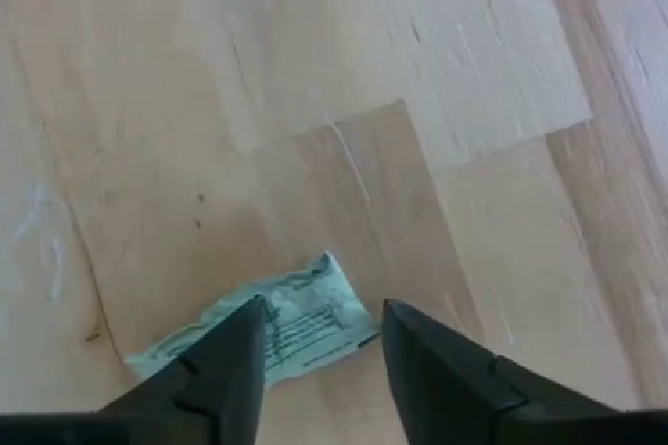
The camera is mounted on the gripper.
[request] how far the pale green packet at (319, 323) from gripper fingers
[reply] approximately 0.4 centimeters
